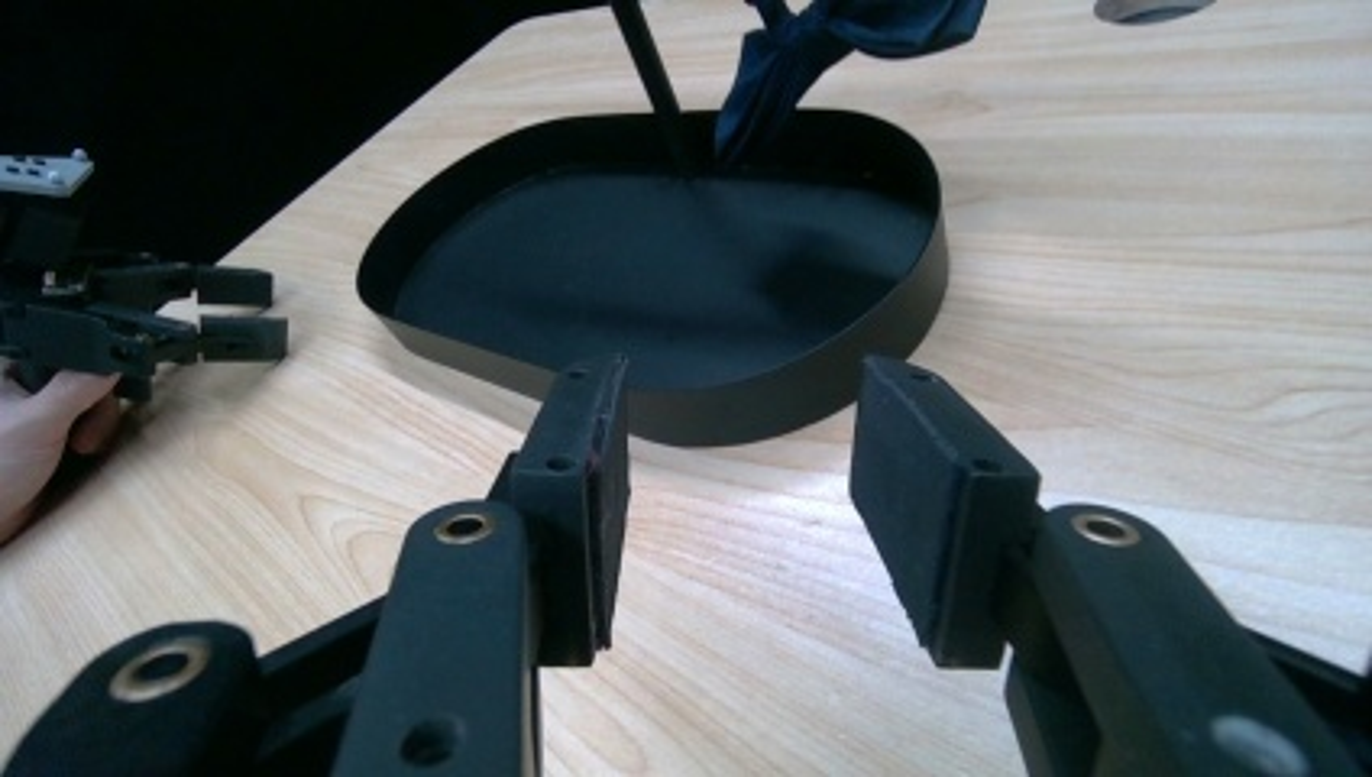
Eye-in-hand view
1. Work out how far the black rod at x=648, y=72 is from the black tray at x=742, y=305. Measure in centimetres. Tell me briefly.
Around 11.6 cm, point to point.
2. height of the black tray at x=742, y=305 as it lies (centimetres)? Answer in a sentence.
It stands 3.0 cm high.
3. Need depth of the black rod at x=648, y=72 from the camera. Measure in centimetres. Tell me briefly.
30.4 cm.
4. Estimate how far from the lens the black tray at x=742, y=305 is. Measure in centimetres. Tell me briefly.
Maybe 27.1 cm.
